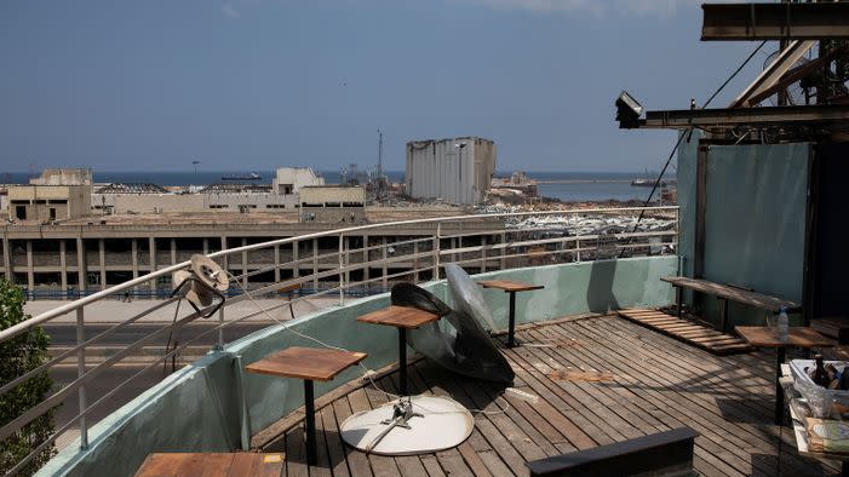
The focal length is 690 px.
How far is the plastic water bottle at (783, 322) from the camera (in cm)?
558.6
